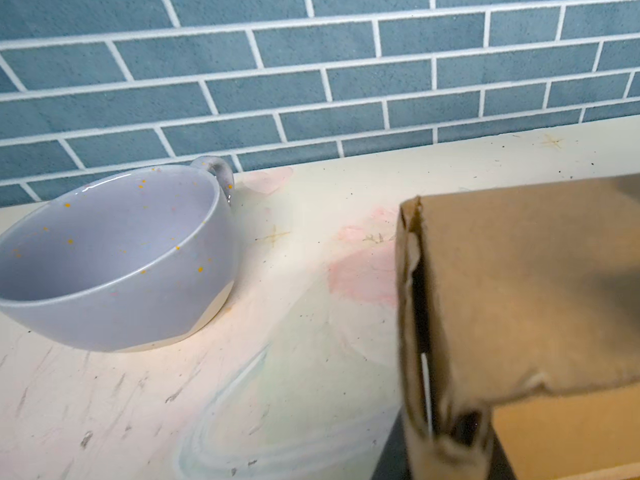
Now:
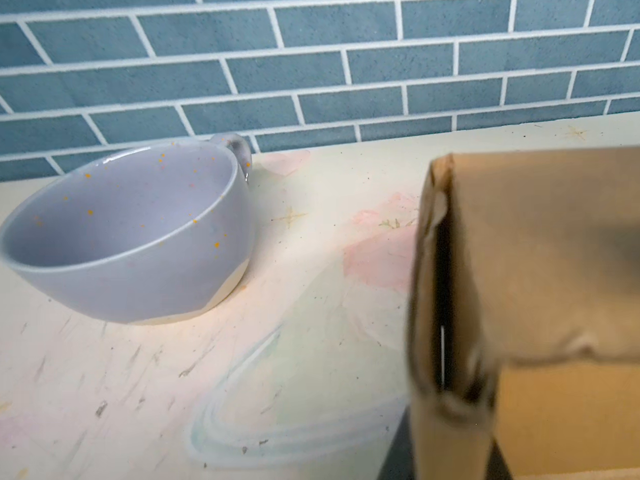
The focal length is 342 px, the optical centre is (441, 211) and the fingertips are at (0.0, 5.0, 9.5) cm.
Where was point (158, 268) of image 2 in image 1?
[141, 296]
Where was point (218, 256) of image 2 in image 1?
[202, 280]
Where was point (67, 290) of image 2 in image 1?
[49, 322]
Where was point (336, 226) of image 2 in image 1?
[320, 243]
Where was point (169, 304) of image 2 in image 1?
[153, 331]
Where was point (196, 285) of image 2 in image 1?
[181, 309]
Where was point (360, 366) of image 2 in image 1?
[347, 382]
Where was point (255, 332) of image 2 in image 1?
[241, 353]
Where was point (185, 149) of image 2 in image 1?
[166, 174]
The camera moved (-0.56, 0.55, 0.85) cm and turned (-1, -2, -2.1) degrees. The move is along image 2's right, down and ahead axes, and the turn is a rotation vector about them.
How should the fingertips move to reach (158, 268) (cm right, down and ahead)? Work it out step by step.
In image 1: (141, 296)
Lens distortion: small
Without the rotation = (141, 296) rotated by (1, 2, 2.1) degrees = (160, 277)
Parallax in y = 277 - 268 = 9 px, too small to triangulate
Estimated depth ≈ 18.4 cm
Right of the camera ≈ -15.2 cm
Down from the camera ≈ 2.8 cm
From the fingertips = (right, down, depth) - fingertips = (-15.2, 2.8, 18.4) - (0.0, 5.0, 9.5) = (-15.2, -2.2, 8.9) cm
Between the fingers? no
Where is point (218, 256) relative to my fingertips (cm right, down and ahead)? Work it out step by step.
In image 1: (202, 280)
Lens distortion: small
Without the rotation = (202, 280) rotated by (1, 2, 2.1) degrees = (218, 264)
Parallax in y = 264 - 256 = 8 px, too small to triangulate
Estimated depth ≈ 21.0 cm
Right of the camera ≈ -13.6 cm
Down from the camera ≈ 2.5 cm
From the fingertips = (right, down, depth) - fingertips = (-13.6, 2.5, 21.0) - (0.0, 5.0, 9.5) = (-13.6, -2.5, 11.5) cm
Between the fingers? no
